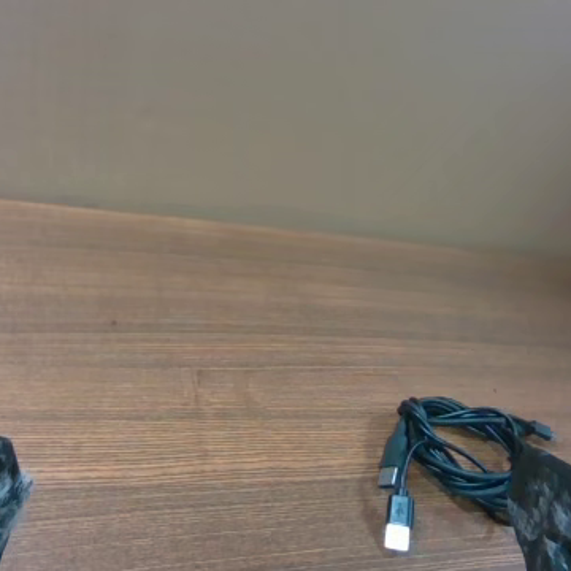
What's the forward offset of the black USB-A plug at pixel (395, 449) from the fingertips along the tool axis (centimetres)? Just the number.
18.3
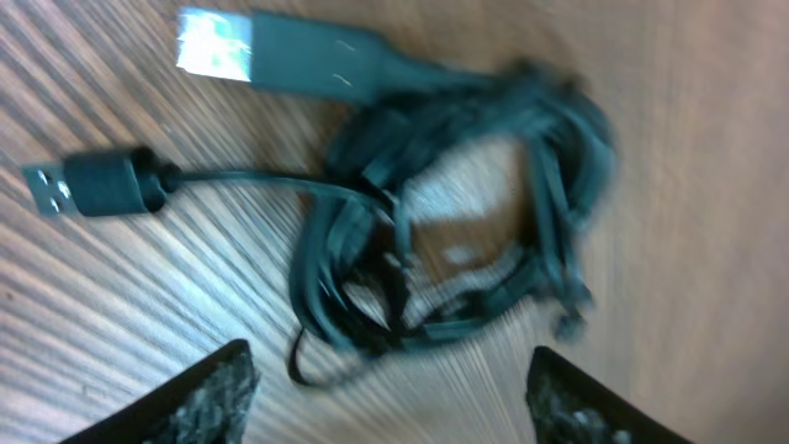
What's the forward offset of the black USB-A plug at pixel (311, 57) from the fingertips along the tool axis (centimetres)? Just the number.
2.3
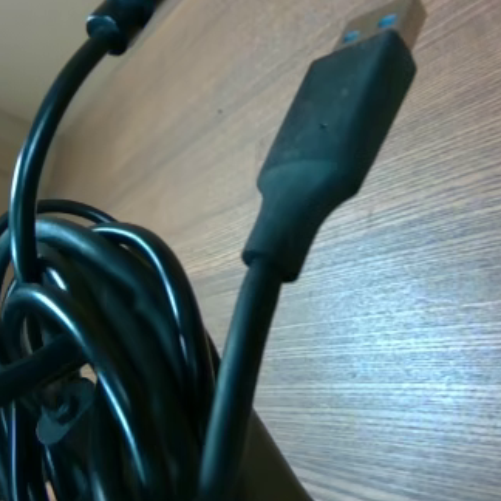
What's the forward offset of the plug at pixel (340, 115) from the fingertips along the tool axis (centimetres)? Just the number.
2.7
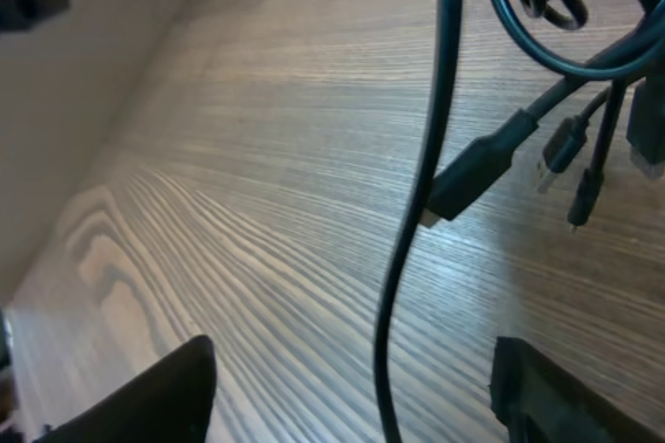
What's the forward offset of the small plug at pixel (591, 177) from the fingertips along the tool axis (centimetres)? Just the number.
9.3
